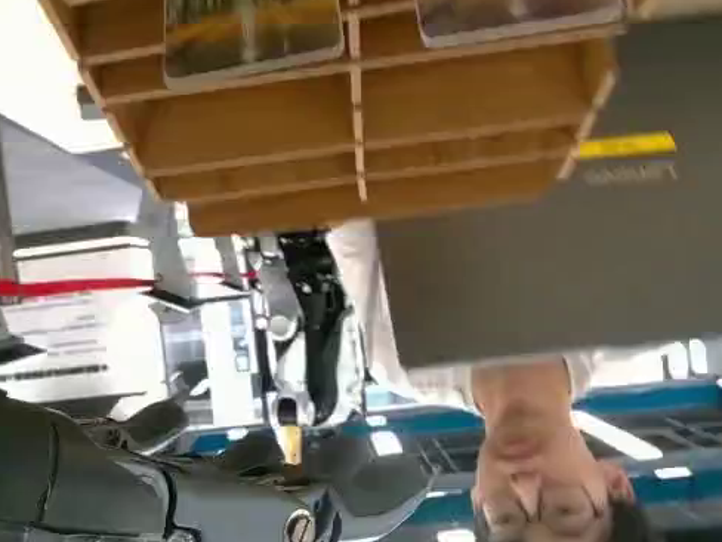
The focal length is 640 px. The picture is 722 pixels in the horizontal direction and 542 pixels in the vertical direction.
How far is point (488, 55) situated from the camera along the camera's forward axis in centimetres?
30.1

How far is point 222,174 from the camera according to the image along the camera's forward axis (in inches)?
12.55

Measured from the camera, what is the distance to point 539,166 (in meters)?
0.344

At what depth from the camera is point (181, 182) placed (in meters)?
0.317
